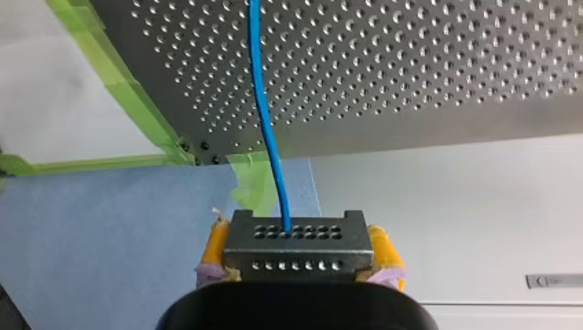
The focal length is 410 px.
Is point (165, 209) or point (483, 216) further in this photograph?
point (483, 216)

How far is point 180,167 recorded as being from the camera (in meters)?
0.700

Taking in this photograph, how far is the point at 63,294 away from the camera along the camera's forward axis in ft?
2.729

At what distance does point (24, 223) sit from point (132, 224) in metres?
0.202

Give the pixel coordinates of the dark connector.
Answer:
[296, 238]

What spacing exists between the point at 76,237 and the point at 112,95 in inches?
16.09

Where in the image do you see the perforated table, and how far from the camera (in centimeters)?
(413, 68), 39.0 centimeters

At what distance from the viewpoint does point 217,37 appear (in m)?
0.390

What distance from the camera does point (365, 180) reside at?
852 millimetres

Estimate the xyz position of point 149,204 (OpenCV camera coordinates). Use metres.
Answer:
(-0.255, 0.049, 0.736)

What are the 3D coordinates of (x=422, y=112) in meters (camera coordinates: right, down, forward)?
(0.136, -0.068, 0.434)

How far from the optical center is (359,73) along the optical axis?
403 millimetres

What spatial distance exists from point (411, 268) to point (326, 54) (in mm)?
584

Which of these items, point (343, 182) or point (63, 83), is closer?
point (63, 83)

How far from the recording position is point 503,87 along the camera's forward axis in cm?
39.4

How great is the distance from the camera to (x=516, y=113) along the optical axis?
419 millimetres

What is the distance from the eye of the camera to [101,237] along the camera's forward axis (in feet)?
2.522

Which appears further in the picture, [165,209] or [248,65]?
[165,209]

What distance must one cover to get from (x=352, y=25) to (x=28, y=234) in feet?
2.376
